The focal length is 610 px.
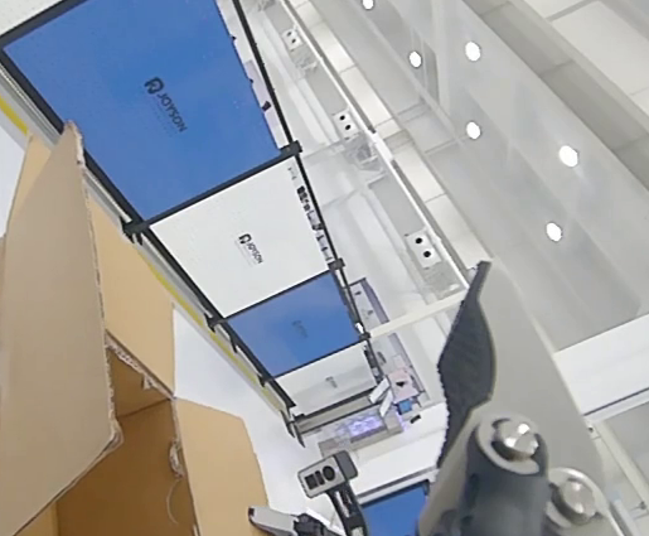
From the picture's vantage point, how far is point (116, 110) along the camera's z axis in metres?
2.799

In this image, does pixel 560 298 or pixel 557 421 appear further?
pixel 560 298

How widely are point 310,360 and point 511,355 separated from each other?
17.629ft

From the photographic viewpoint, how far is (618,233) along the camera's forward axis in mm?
6357

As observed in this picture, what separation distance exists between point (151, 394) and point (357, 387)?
5.772 m

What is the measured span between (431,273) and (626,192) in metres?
2.092

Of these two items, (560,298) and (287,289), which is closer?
(287,289)

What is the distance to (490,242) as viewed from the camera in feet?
24.150

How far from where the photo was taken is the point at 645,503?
692.4cm

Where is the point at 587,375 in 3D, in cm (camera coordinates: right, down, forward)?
(218.5, 90.4, 573.2)

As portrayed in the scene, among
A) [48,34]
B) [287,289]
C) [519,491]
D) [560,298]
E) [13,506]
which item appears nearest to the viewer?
[519,491]

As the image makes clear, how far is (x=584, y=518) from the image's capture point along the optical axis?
91mm

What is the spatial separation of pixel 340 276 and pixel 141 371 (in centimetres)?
405.6

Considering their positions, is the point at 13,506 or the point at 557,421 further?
the point at 13,506

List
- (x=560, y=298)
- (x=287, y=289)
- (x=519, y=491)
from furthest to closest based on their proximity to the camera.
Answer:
(x=560, y=298), (x=287, y=289), (x=519, y=491)

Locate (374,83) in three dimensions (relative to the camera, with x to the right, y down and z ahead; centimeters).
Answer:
(61.7, -227.7, 768.8)

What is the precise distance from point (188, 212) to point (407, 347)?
12.944ft

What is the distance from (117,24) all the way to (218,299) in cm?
230.4

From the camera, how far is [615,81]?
5458 millimetres

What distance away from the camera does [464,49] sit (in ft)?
22.797

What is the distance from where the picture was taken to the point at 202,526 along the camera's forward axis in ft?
1.815

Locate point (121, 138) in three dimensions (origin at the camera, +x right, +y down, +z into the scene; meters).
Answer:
(-1.019, -0.669, 2.945)

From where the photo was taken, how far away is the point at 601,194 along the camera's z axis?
6305 mm
